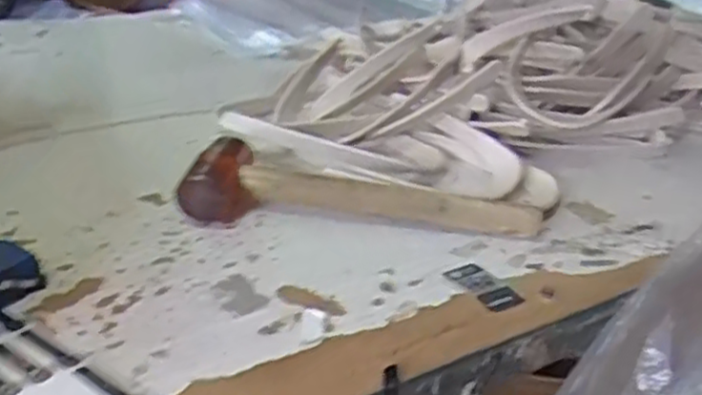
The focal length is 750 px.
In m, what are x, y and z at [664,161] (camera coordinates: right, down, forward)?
(0.343, -0.039, 0.819)

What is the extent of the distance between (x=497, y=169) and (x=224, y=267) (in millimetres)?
319

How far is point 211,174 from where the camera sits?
0.597m

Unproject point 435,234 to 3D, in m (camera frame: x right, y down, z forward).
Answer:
(0.070, 0.030, 0.621)

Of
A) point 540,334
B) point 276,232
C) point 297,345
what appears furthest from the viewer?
point 276,232

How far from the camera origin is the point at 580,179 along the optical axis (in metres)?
0.791

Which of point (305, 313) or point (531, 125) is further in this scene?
point (531, 125)

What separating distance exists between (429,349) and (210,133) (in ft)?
1.295

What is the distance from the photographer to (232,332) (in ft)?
1.595

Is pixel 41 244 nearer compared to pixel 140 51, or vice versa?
pixel 41 244

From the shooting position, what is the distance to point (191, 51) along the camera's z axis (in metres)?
1.262

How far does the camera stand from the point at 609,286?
57.1cm

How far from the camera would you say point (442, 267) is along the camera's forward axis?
576mm

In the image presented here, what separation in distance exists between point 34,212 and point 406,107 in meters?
0.426

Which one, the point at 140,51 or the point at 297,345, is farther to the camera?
the point at 140,51

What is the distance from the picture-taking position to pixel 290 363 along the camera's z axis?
46.0 cm

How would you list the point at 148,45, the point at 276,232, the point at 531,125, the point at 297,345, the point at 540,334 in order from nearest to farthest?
1. the point at 297,345
2. the point at 540,334
3. the point at 276,232
4. the point at 531,125
5. the point at 148,45

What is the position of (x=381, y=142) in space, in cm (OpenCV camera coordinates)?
(3.2, -5.8, 79.8)

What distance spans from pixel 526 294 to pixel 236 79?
758mm

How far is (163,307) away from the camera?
50.7cm

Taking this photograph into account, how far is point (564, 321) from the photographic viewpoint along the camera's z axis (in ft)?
1.793

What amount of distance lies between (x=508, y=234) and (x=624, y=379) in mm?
141

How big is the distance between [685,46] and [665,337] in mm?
457
